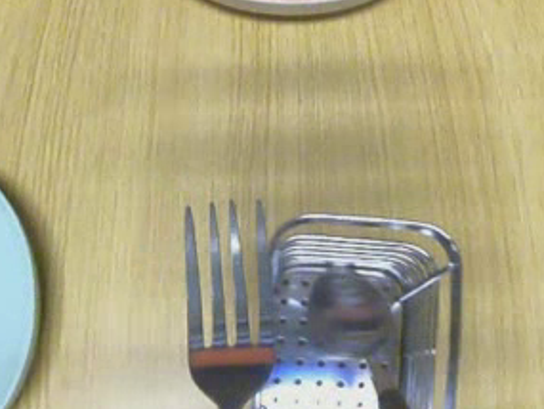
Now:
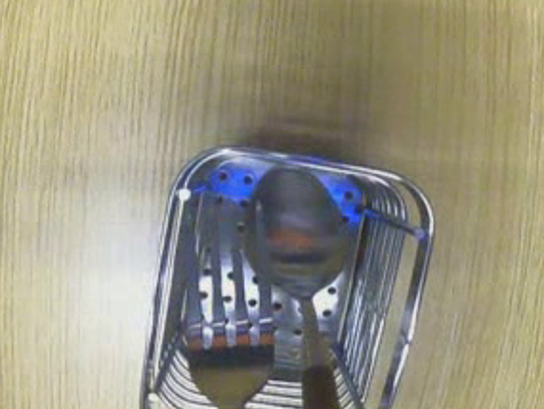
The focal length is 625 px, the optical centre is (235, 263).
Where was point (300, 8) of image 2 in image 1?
[329, 147]
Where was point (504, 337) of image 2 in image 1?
[536, 393]
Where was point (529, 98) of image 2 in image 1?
[517, 197]
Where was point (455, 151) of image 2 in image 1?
[465, 245]
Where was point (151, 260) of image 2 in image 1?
hidden
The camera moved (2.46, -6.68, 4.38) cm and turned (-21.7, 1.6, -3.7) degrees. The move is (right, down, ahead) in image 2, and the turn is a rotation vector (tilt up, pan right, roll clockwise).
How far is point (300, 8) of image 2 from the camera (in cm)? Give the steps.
In image 1: (329, 147)
Lens distortion: too large to triangulate
Estimated depth ≈ 25.2 cm
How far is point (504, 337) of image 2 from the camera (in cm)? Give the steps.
In image 1: (536, 393)
Lens distortion: too large to triangulate
Estimated depth ≈ 26.8 cm
